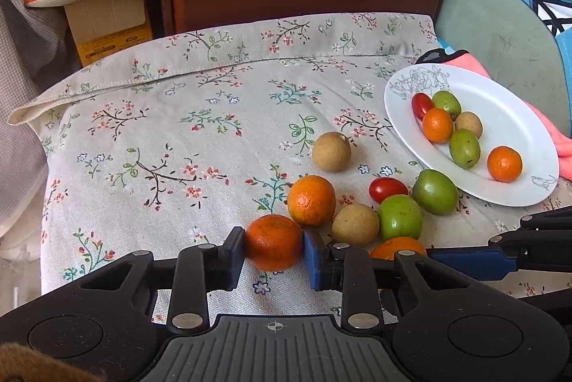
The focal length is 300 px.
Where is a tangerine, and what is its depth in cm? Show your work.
Position in the image: (274, 240)
Opposite edges: (272, 214), (275, 271)
Apparent size = √((275 − 272)² + (271 − 214)²) = 57 px
True size ≈ 2.9 cm
Depth = focal length × true size / apparent size = 300 × 2.9 / 57 = 15.3 cm
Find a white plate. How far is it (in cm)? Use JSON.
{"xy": [517, 124], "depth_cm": 25.4}
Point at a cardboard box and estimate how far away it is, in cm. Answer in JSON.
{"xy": [111, 23], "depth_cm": 36.3}
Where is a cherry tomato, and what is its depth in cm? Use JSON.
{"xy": [387, 190], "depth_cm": 18.4}
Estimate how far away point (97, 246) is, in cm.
15.8
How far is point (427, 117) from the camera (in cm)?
22.8
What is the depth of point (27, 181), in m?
0.358
